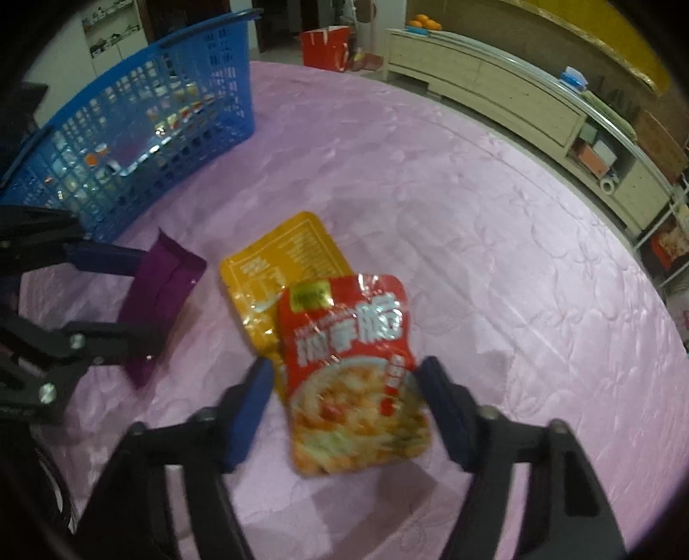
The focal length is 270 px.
Query: Say which is nearer to the lens: the red pouch near 353,379 or the yellow pouch near 276,259. Answer in a sentence.
Result: It's the red pouch.
Query: Say the depth of the purple packet near 159,297. Tell me briefly.
Result: Maybe 11.3 centimeters.
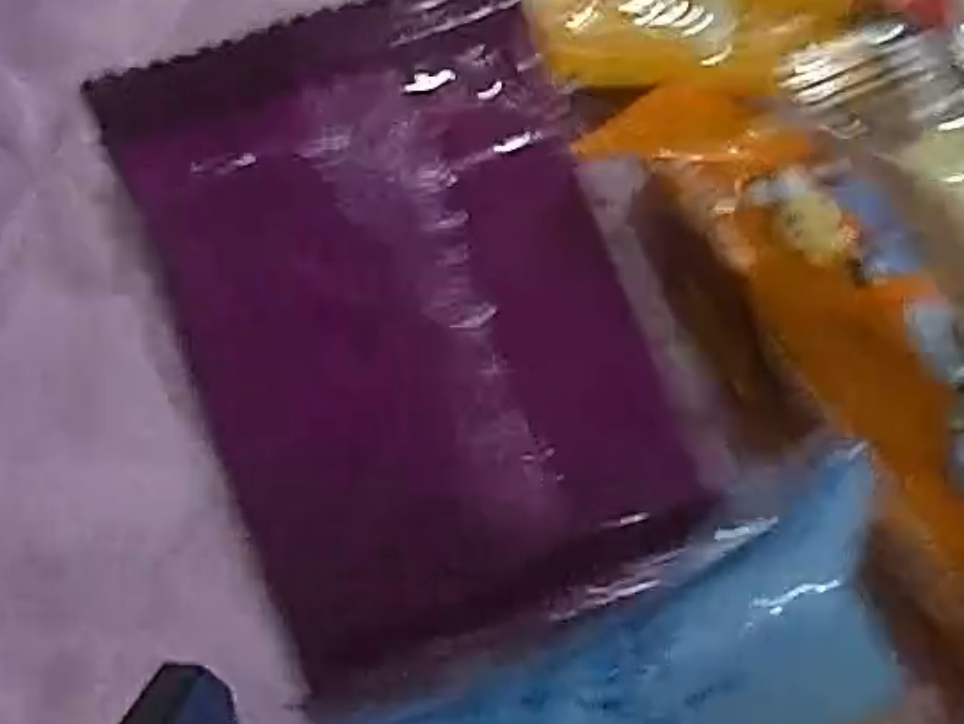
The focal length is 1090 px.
Query: Say the depth of the purple packet near 402,326. Tell me briefly.
Result: Maybe 11.2 centimeters.
